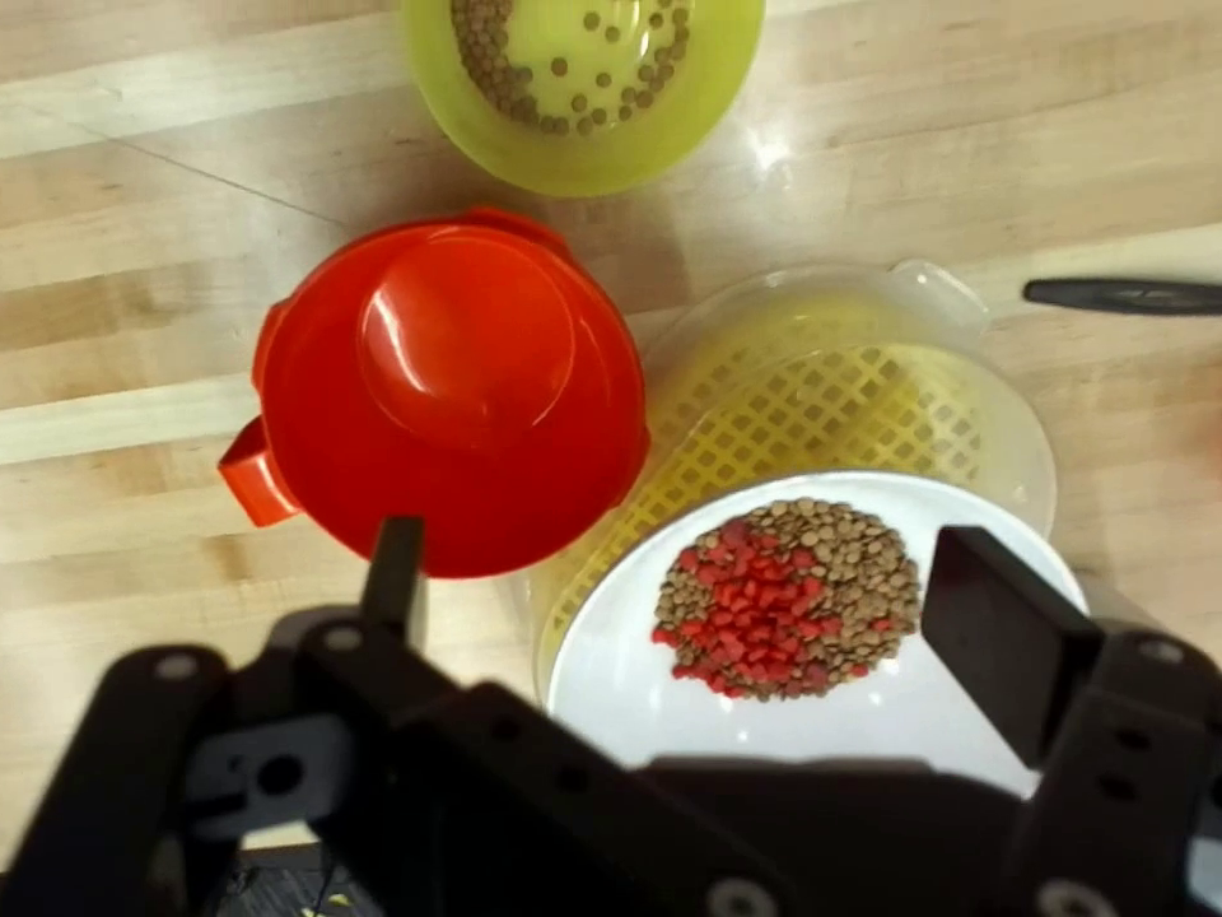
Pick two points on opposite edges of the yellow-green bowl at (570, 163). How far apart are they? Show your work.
True size ≈ 10.8 cm
Edges: (424, 98), (733, 98)
Size in pixels = 733 - 424 = 309 px
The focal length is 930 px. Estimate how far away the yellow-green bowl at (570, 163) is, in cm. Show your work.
Distance = focal length * true size / size in pixels = 930 * 10.8 / 309 = 32.5 cm
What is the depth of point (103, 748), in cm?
9.4
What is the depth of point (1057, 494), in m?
0.43
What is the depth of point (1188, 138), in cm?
36.7
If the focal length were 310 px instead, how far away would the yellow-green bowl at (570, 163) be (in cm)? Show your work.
Distance = focal length * true size / size in pixels = 310 * 10.8 / 309 = 10.8 cm
